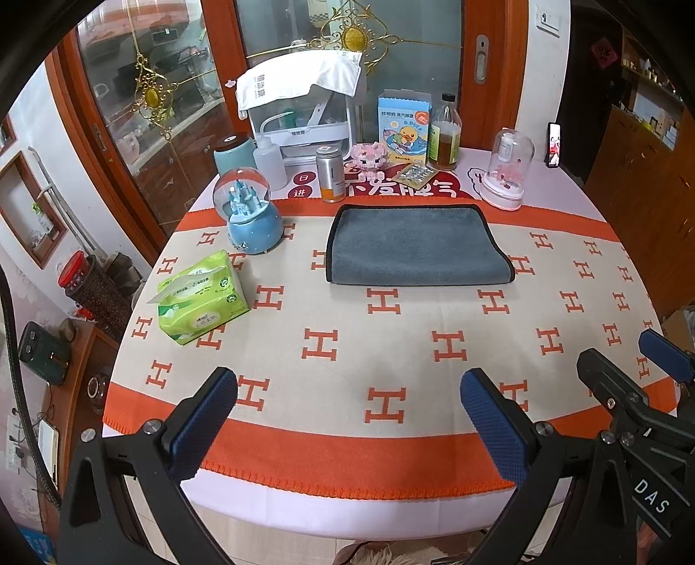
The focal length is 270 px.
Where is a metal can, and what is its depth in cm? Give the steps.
Location: (332, 174)
Edges: (317, 175), (344, 172)
Size in the image = √((344 − 317)² + (175 − 172)²) = 27 px
Real size ≈ 5.2 cm
Depth = focal length × real size ÷ size in the image = 270 × 5.2 ÷ 27 = 52.0 cm
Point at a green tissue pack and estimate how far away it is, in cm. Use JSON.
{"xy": [200, 295], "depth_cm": 34.3}
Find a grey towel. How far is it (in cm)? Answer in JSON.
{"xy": [415, 247], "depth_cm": 42.8}
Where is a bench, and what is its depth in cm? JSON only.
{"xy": [391, 347], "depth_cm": 34.6}
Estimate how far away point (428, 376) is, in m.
0.317
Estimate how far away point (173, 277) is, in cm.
37.5
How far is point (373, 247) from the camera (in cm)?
43.5
